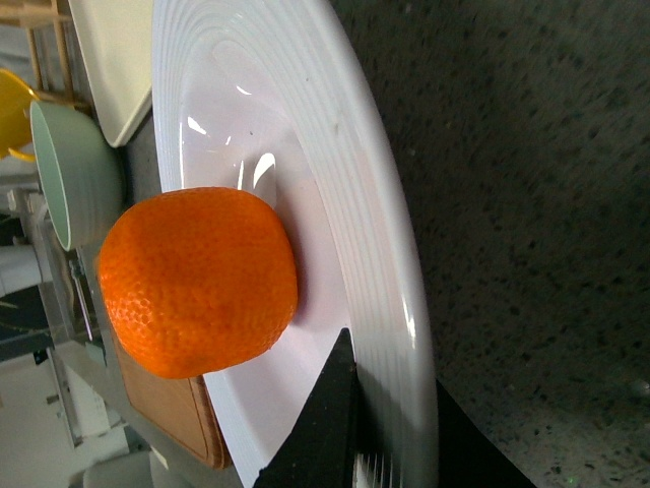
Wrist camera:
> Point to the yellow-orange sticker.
Yellow-orange sticker not found
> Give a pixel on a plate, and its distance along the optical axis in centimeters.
[305, 122], 7.5 cm
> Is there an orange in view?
Yes
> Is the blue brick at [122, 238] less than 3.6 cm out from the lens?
Not visible
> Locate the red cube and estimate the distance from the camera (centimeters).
Not in this picture
